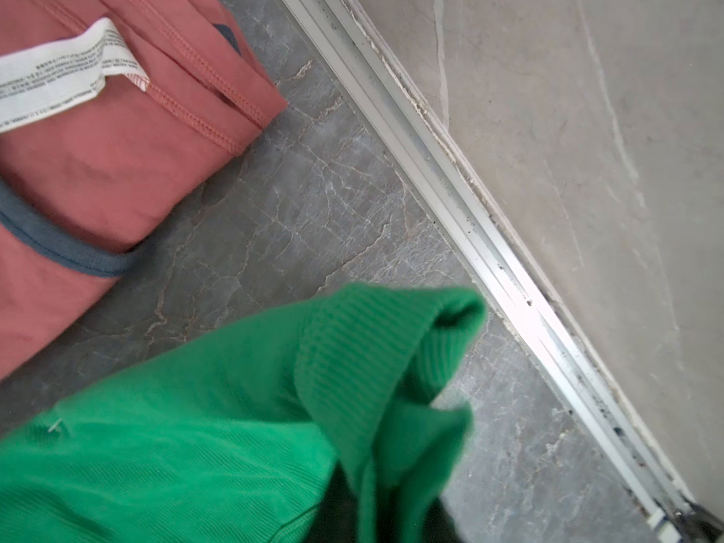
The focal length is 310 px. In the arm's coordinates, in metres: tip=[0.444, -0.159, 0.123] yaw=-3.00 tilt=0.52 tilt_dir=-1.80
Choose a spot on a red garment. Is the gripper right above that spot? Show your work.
Red garment: pixel (106, 162)
Where the gripper would land: (356, 352)
Gap right in the image ~ -0.126 m
Gap up in the image ~ 0.098 m
Image right, in the arm's axes = (cos(yaw), sin(yaw)) = (cos(-3.00), sin(-3.00)) = (-0.990, -0.141)
Image up, in the arm's axes = (-sin(yaw), cos(yaw)) = (0.141, -0.990)
Move = gap right * image right + gap up * image up = -0.126 * (-0.990, -0.141) + 0.098 * (0.141, -0.990) = (0.139, -0.079) m
New position = tip + move = (0.444, -0.159) + (0.139, -0.079) = (0.583, -0.238) m
Length of the move = sqrt(0.139**2 + (-0.079)**2) = 0.160 m
Lined up (within 0.02 m)? 0.160 >= 0.02, so no
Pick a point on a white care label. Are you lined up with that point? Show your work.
White care label: pixel (20, 87)
Where the gripper would land: (356, 352)
Gap right in the image ~ -0.161 m
Gap up in the image ~ 0.128 m
Image right, in the arm's axes = (cos(yaw), sin(yaw)) = (cos(-3.00), sin(-3.00)) = (-0.990, -0.141)
Image up, in the arm's axes = (-sin(yaw), cos(yaw)) = (0.141, -0.990)
Move = gap right * image right + gap up * image up = -0.161 * (-0.990, -0.141) + 0.128 * (0.141, -0.990) = (0.177, -0.104) m
New position = tip + move = (0.444, -0.159) + (0.177, -0.104) = (0.621, -0.263) m
Length of the move = sqrt(0.177**2 + (-0.104)**2) = 0.205 m
Lined up (within 0.02 m)? 0.205 >= 0.02, so no
